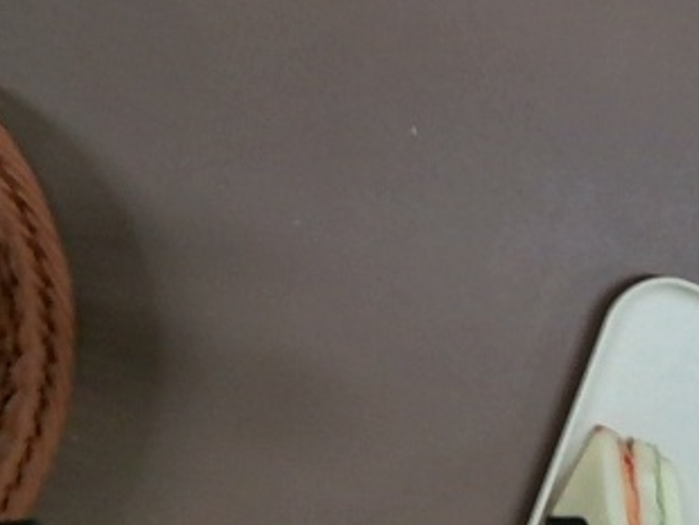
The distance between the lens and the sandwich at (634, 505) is 45.8cm.
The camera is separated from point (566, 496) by 45.7cm.
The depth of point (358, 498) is 45.8cm.
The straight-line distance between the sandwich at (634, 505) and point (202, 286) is 24.9cm.
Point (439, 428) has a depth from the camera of 45.8cm.
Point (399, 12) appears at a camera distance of 45.2cm.
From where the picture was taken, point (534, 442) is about 45.9cm away.
